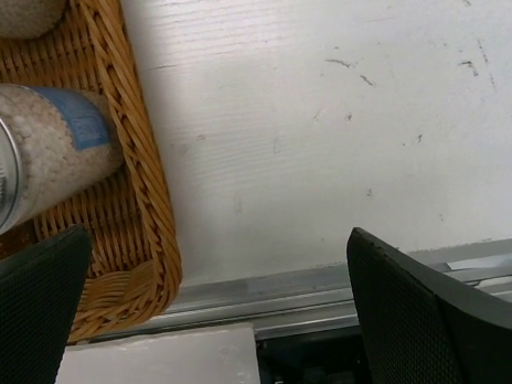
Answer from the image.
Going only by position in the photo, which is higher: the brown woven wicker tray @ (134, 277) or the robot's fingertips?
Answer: The robot's fingertips
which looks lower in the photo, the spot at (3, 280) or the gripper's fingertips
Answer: The spot at (3, 280)
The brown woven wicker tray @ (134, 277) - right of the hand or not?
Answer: No
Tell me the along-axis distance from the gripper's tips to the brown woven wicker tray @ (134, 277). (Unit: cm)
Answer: 5.3 centimeters
